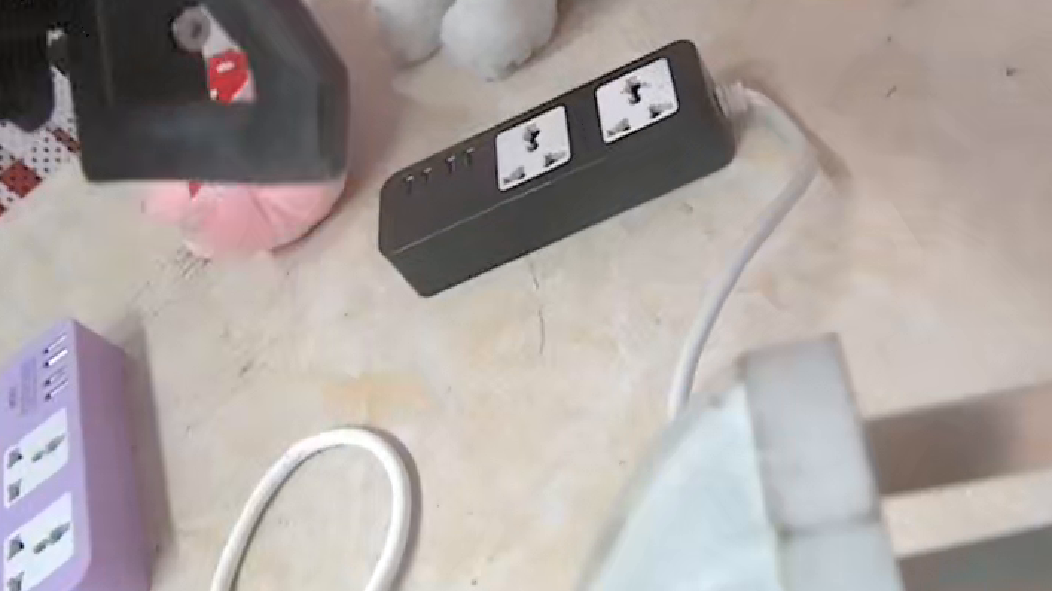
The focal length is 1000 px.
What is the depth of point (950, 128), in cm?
39.6
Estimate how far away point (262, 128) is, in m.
0.141
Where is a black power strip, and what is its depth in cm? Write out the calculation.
Pixel: (628, 139)
Opposite edges: (379, 246), (714, 97)
Apparent size = √((714 - 379)² + (246 - 97)²) = 367 px
Physical size ≈ 15.8 cm
Distance from the camera = focal length × physical size / apparent size = 1000 × 15.8 / 367 = 43.1 cm
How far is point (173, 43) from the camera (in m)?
0.166
